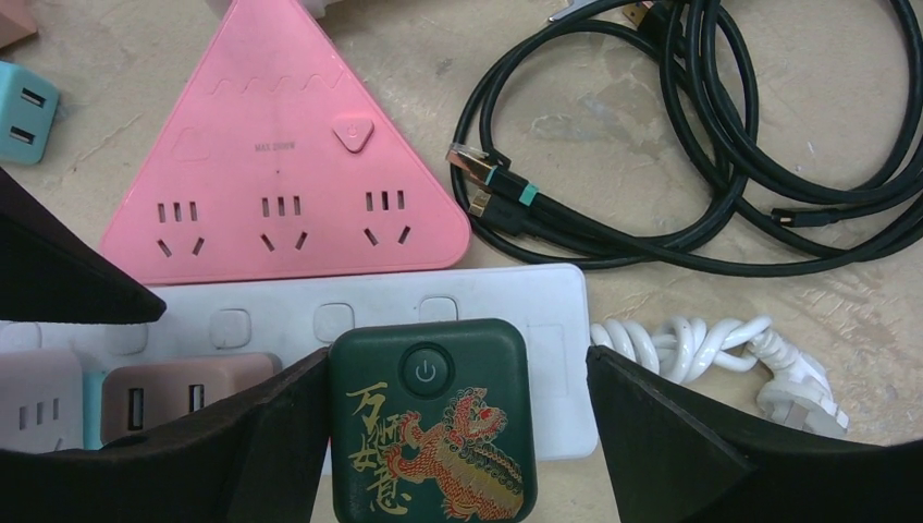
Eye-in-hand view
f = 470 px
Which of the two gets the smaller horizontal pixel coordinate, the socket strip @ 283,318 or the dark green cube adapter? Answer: the socket strip
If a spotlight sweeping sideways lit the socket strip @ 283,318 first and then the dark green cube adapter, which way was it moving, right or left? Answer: right
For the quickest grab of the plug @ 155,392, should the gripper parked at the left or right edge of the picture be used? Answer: left
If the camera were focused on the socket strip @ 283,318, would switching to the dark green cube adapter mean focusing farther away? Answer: no
